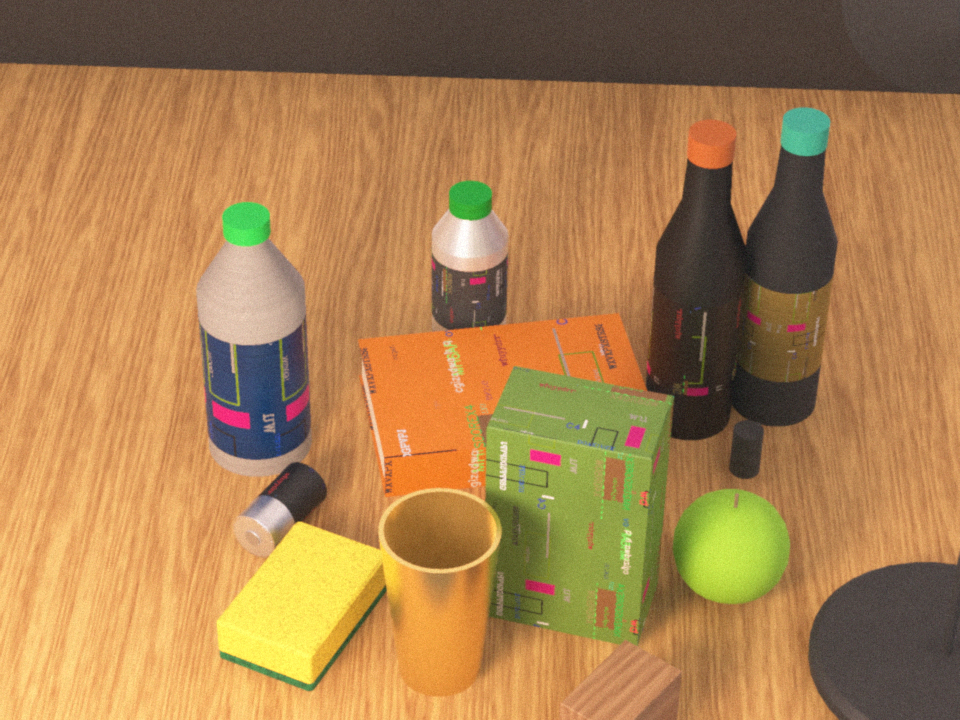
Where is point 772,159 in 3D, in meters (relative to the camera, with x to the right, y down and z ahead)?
(0.234, -0.160, 1.830)

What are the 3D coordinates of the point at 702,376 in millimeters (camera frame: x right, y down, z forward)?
(148, 11, 1529)

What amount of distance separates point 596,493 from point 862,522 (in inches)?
9.67

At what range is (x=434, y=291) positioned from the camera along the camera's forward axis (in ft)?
5.329

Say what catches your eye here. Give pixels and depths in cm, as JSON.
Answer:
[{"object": "bottle", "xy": [254, 349], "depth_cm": 146.1}]

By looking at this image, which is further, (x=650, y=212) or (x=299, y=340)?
(x=650, y=212)

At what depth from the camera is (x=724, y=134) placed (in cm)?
144.0

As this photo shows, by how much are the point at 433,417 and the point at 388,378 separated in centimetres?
5.1

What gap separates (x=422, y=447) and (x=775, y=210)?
27.7cm

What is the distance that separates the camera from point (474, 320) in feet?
5.316

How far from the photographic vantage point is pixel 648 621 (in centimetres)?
143.1

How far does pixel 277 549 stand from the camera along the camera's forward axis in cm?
143.0

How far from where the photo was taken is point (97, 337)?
164.3cm

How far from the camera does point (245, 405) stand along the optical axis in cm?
149.1

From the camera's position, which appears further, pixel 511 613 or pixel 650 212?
pixel 650 212

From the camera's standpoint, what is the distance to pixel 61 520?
1495 millimetres

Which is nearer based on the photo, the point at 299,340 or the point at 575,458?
the point at 575,458

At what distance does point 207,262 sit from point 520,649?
1.495ft
